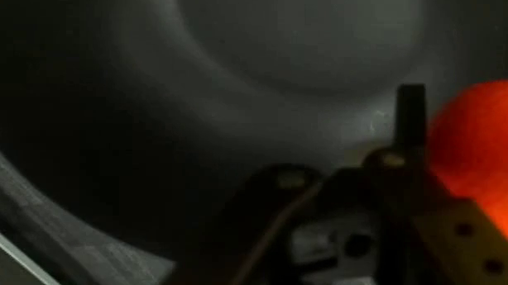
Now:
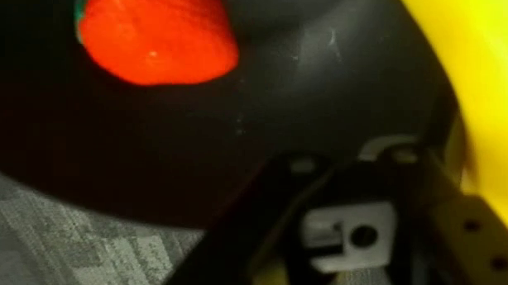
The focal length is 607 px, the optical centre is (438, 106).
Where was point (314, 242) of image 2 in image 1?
on the gripper
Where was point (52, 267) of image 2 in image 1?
hidden
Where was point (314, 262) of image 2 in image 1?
on the gripper
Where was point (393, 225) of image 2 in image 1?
on the gripper
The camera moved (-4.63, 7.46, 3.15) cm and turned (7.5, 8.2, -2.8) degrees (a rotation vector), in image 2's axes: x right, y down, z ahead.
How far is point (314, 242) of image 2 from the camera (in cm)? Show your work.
Same point in image 1: it moves with the camera, so can't triangulate
Estimated depth ≈ 11.2 cm
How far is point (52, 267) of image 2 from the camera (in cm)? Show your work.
Same point in image 1: hidden, so can't triangulate
Estimated depth ≈ 138.2 cm
